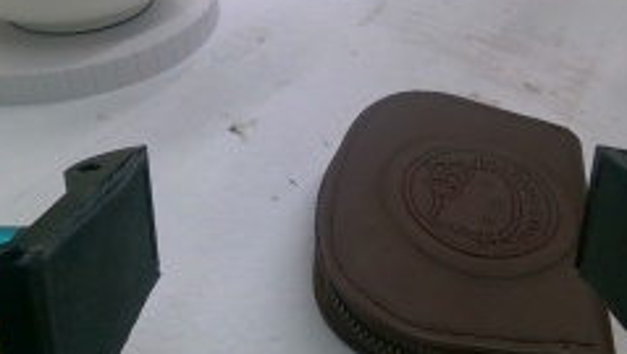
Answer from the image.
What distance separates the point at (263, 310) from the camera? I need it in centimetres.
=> approximately 17.8 cm
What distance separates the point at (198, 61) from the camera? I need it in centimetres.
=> approximately 28.2 cm
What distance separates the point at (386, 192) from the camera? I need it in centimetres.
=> approximately 17.9 cm
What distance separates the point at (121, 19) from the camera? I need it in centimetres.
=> approximately 27.2 cm
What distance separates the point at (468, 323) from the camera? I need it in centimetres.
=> approximately 14.8 cm
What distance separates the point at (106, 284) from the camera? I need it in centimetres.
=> approximately 8.5 cm
